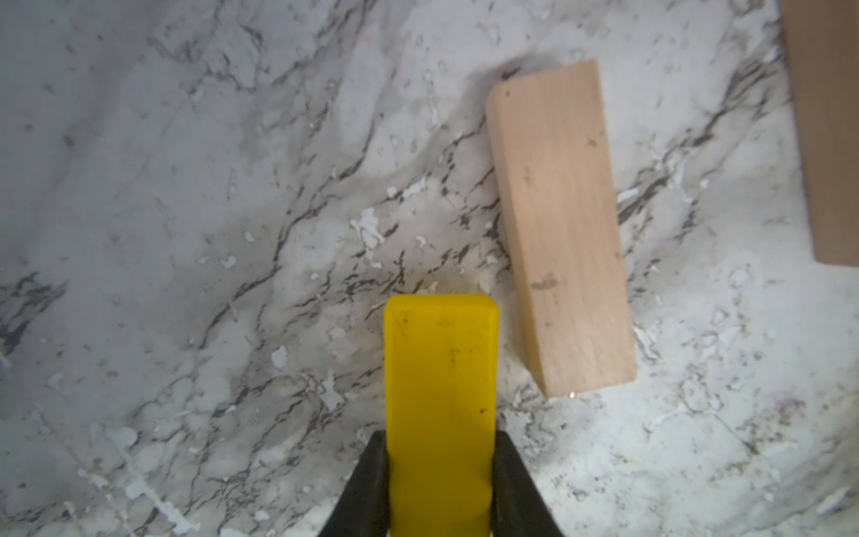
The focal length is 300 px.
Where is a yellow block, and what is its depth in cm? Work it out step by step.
Position in the image: (440, 329)
Endpoints: (386, 415), (495, 415)
Apparent size = 495 - 386 = 109 px
True size ~ 2.6 cm
Distance = focal length * true size / apparent size = 300 * 2.6 / 109 = 7.2 cm
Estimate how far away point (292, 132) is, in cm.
8.6
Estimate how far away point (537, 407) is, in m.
0.10
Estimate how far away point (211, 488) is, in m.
0.10
